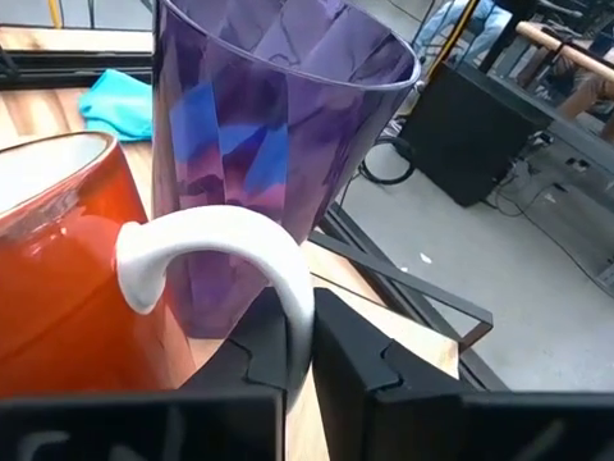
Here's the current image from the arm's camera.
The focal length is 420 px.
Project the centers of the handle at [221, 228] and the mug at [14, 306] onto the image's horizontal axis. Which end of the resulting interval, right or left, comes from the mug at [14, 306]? Left
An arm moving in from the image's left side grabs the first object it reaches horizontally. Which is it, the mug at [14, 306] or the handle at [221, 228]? The mug
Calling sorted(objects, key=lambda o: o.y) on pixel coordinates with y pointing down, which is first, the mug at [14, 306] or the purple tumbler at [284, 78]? The purple tumbler
